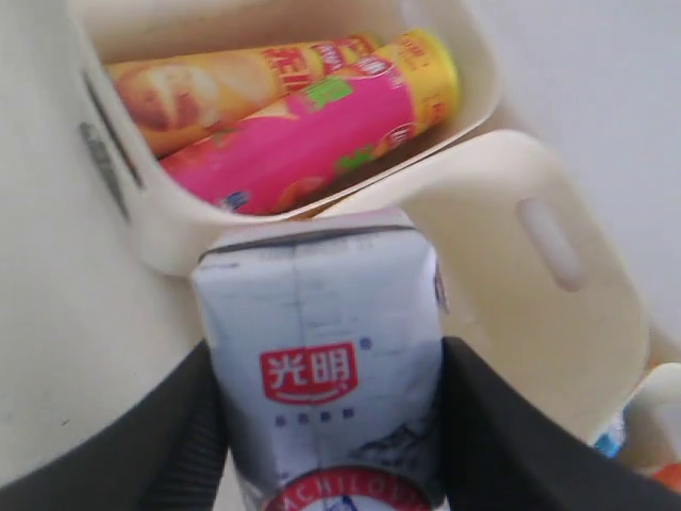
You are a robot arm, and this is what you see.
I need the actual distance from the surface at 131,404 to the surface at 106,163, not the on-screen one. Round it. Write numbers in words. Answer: Six inches
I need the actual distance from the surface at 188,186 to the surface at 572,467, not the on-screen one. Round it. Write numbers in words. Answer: Eleven inches
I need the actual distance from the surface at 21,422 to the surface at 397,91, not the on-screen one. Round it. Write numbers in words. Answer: Twelve inches
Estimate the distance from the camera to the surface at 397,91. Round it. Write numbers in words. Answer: Thirteen inches
